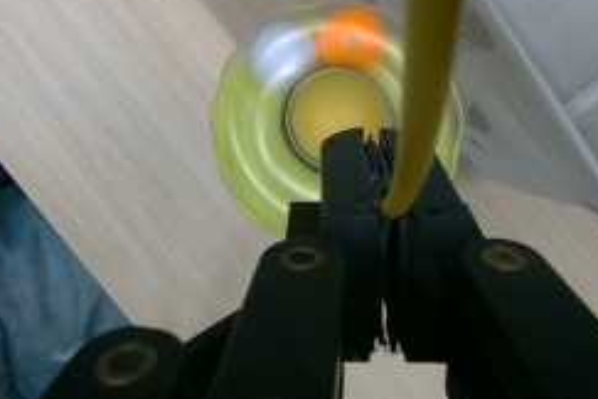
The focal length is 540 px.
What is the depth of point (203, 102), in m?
0.395
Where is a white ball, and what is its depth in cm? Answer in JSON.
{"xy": [284, 57], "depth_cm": 16.2}
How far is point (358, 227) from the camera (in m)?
0.083
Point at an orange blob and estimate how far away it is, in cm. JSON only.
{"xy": [353, 35], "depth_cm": 16.2}
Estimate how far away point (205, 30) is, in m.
0.392
